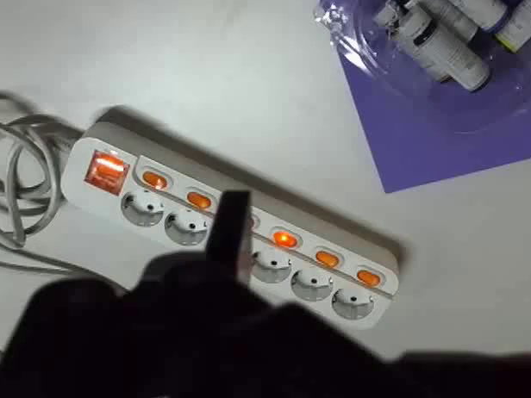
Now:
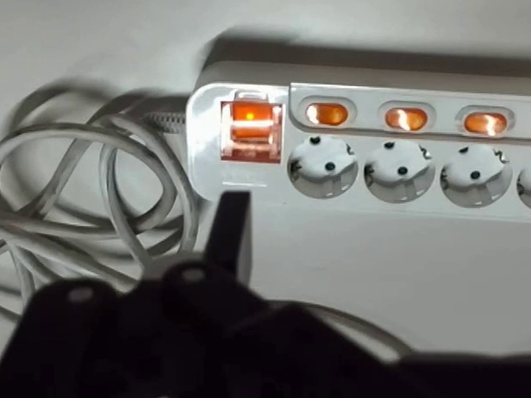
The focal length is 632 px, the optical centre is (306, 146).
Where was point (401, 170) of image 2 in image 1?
[191, 225]
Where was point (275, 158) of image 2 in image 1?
[116, 192]
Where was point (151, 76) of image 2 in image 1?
[63, 111]
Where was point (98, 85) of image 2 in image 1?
[27, 103]
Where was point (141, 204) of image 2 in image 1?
[27, 182]
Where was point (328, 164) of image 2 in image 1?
[149, 206]
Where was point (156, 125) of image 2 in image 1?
[53, 143]
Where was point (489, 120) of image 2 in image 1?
hidden
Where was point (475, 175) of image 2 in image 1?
hidden
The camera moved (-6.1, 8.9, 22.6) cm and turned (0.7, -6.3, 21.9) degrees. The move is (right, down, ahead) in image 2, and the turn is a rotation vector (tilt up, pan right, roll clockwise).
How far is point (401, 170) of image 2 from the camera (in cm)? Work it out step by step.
Match in image 1: (191, 225)
Lens distortion: small
Corrected for the turn = (191, 225) rotated by (-0.7, 6.3, -21.9) degrees = (299, 256)
Shift in x = 299 - 401 = -102 px
Pixels from centre = 299 - 306 = -7 px
Depth = (focal length * move right - pixels from centre * move ahead) / shift = (632 * (-6.1) - (-7) * 22.6) / (-102) = (-3855.2 - (-158.2)) / (-102) = -3697 / (-102) = 36.2 cm
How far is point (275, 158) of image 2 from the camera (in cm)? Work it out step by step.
Match in image 1: (116, 192)
Lens distortion: small
Corrected for the turn = (116, 192) rotated by (-0.7, 6.3, -21.9) degrees = (219, 252)
Shift in y = 252 - 158 = 94 px
Pixels from centre = 252 - 146 = 106 px
Depth = (focal length * move down - pixels from centre * move ahead) / shift = (632 * 8.9 - 106 * 22.6) / 94 = (5624.8 - 2395.6) / 94 = 3229.2 / 94 = 34.4 cm
